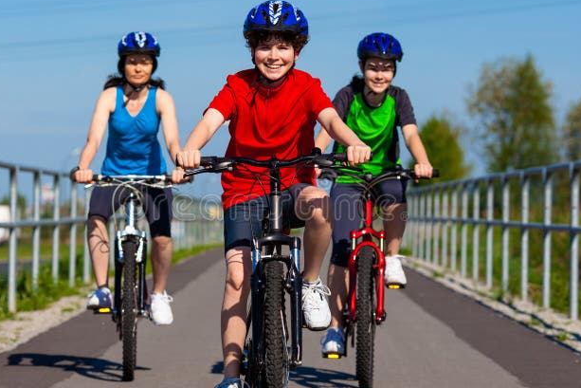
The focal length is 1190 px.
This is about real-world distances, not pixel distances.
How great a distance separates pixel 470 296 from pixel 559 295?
1.24 metres

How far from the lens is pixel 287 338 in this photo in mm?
4931

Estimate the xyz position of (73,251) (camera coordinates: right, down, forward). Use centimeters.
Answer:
(-277, 74, 1509)

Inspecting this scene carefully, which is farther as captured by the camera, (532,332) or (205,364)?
(532,332)

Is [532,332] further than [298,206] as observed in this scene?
Yes

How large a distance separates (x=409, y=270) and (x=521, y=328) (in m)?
10.0

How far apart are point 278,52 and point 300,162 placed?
2.12 feet

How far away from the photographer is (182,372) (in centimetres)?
769

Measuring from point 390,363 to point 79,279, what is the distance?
8.26 meters

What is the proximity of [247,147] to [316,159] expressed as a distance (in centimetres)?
61

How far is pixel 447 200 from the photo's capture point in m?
20.8

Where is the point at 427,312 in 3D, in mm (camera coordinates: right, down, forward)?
(1416, 1221, 12274)

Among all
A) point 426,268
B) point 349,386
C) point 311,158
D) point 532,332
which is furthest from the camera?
point 426,268

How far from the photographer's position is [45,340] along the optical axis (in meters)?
9.55

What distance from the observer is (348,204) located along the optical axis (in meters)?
7.40

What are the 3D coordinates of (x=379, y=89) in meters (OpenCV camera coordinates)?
(0.57, -0.67, 7.65)

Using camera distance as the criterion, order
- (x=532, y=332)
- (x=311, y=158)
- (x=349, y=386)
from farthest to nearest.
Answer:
(x=532, y=332) → (x=349, y=386) → (x=311, y=158)

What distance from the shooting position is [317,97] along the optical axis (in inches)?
213

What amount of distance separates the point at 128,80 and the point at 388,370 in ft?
8.58

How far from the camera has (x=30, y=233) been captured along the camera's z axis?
13.0 metres

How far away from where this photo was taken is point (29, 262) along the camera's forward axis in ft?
42.5

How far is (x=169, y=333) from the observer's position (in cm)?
1016
